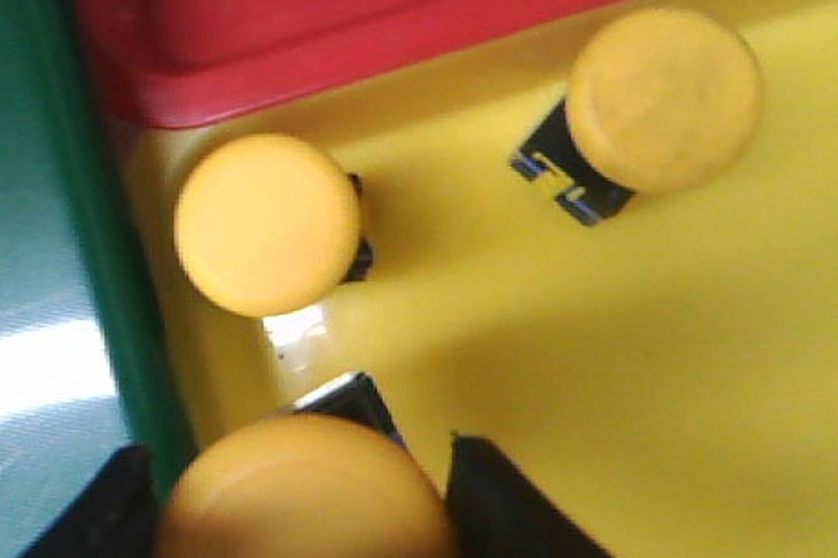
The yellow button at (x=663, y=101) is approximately 3.8 centimeters in width.
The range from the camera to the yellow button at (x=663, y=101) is 17.9 centimeters.
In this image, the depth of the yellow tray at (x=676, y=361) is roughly 24.9 centimeters.
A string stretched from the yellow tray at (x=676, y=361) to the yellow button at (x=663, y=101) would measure 9.7 centimeters.
